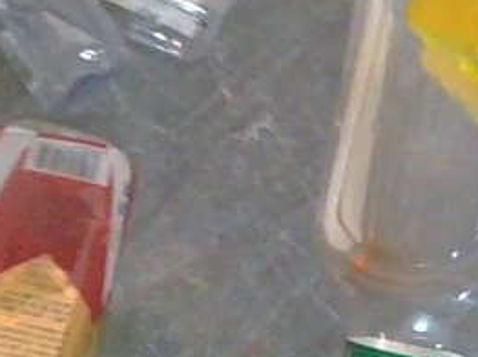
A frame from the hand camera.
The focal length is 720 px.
**Question:** Which one's further back, the spot at pixel [57, 68] or the spot at pixel [256, 11]? Reply in plain English.
**Answer:** It would be the spot at pixel [256, 11].

**Question:** I'd like to know which is nearer the camera: the spot at pixel [139, 276] or the spot at pixel [367, 263]. Reply in plain English.
**Answer:** It's the spot at pixel [367, 263].

**Question:** distance camera the spot at pixel [363, 264]
Give it in centimetres. Reply in plain English.
**Answer:** Roughly 19 cm from the viewpoint.

**Question:** Tell me whether the spot at pixel [201, 308] is closer to the camera than the spot at pixel [300, 148].
**Answer:** yes

**Question:** I'm wondering how far the spot at pixel [300, 148] is from the spot at pixel [139, 276]. Give it in centimetres. Reply in plain English.
**Answer:** I get 14 cm.

**Question:** how far between the spot at pixel [201, 308] and the spot at pixel [367, 263]
Give it in centimetres. Reply in plain English.
**Answer:** Estimated: 21 cm.

**Question:** If you stretched a string from the spot at pixel [57, 68] straight to the spot at pixel [363, 264], how long would it be in centimetres? Reply in plain English.
**Answer:** Roughly 22 cm.

